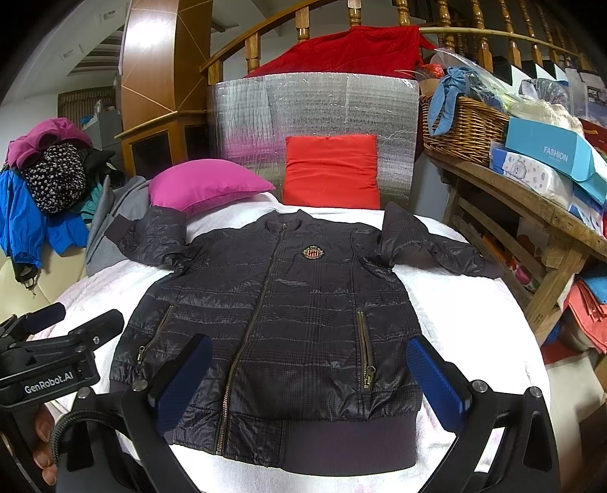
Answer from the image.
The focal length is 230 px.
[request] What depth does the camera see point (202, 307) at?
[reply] Approximately 15.2 inches
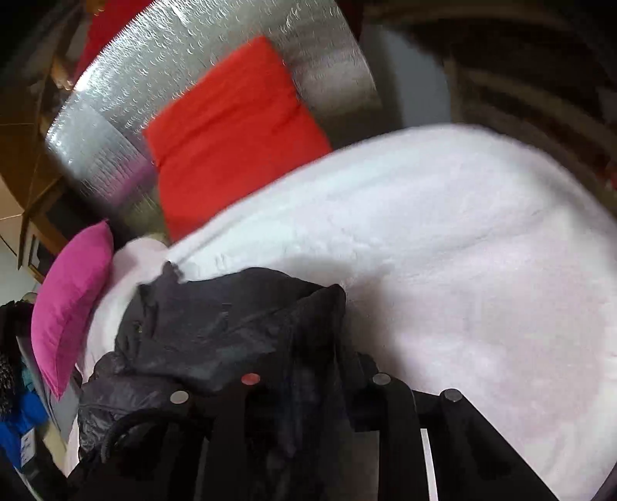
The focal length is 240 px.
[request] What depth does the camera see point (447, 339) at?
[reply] Approximately 5.2 inches
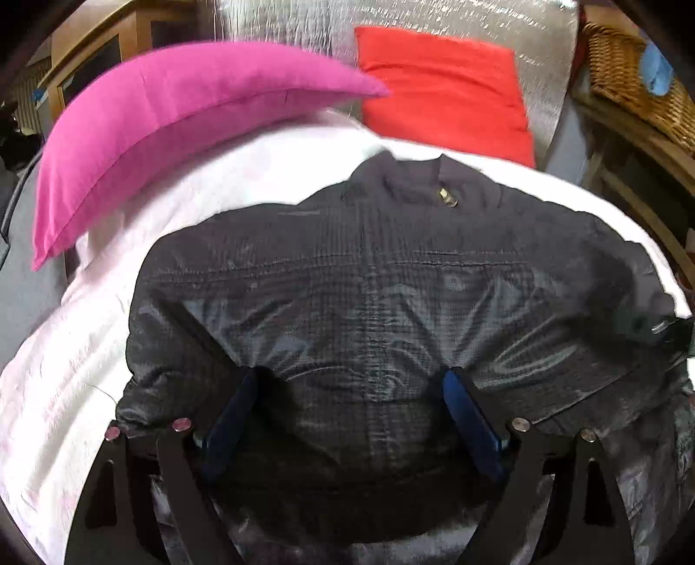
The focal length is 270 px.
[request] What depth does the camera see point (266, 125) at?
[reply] Approximately 9.0 inches
